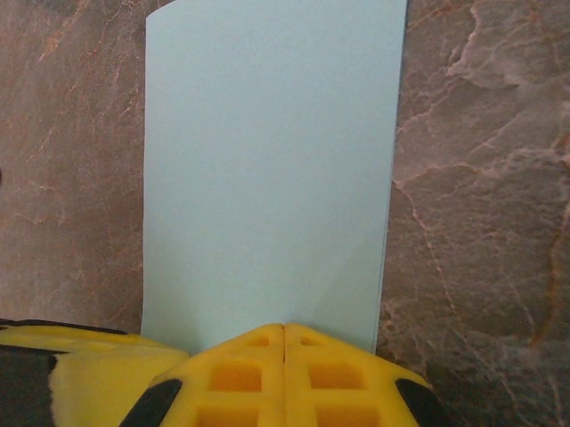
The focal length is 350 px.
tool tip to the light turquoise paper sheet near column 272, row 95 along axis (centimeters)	1.2
